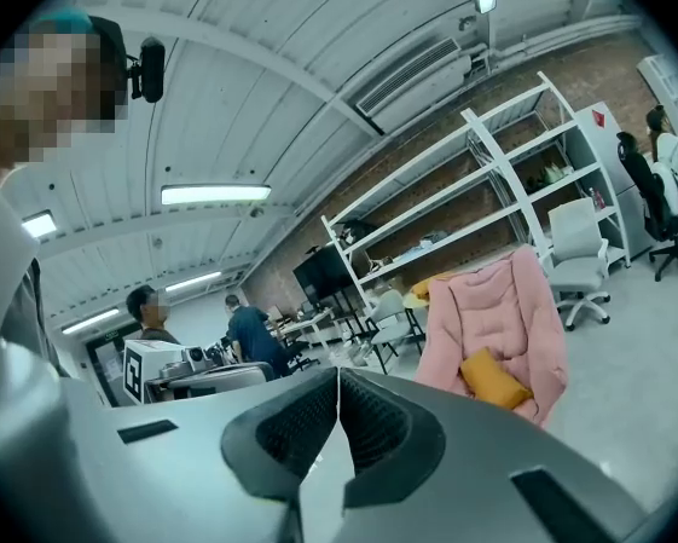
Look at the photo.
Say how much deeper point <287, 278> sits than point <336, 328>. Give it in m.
~0.66 metres
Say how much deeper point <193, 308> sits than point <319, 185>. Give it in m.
~1.32 metres
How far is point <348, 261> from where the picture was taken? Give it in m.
~2.40 metres
